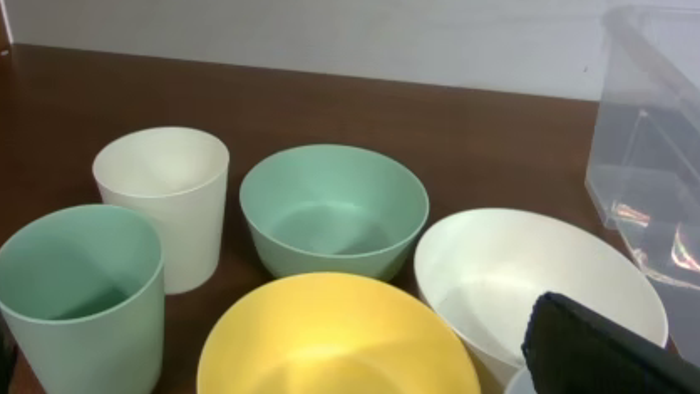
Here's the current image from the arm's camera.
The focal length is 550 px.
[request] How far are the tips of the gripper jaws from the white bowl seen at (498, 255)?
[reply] The fingertips are 11.3 inches from the white bowl seen at (498, 255).
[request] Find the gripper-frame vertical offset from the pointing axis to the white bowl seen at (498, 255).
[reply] The up/down move of the end effector in its own frame that lines it up with the white bowl seen at (498, 255) is 5.8 inches down.
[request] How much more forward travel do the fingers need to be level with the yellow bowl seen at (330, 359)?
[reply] 5.3 inches forward.
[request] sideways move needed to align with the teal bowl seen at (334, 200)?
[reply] My estimate is 1.7 inches to the right.
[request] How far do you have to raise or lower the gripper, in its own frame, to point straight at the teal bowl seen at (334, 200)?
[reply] For the arm to point straight at the teal bowl seen at (334, 200), its up/down shift in the gripper's own frame is 6.0 inches down.
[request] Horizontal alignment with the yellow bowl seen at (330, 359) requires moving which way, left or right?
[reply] Right for the yellow bowl seen at (330, 359).
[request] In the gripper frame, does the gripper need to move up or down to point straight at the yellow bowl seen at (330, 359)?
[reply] For pointing at the yellow bowl seen at (330, 359), the required vertical shift in the gripper frame is down.
